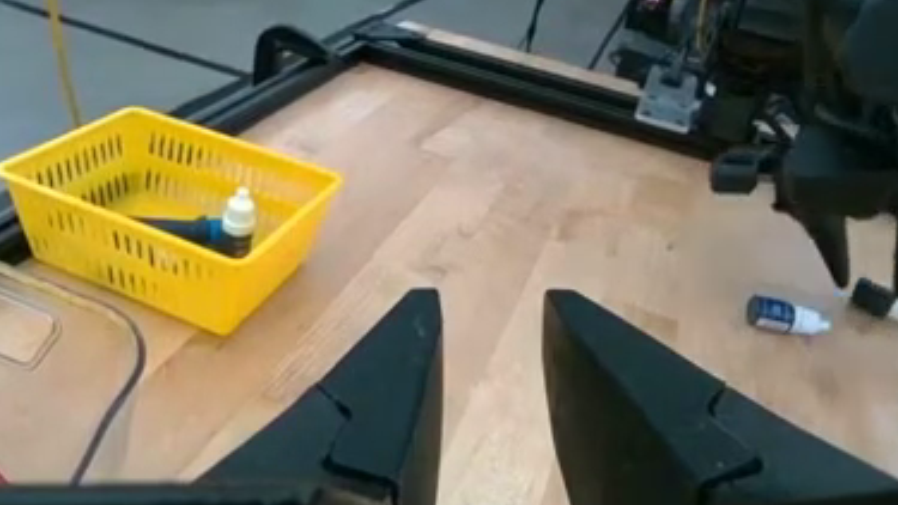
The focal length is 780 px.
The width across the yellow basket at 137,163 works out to 6.2 in.
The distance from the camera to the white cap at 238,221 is 16.8 in.
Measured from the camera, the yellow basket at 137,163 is 19.2 in away.
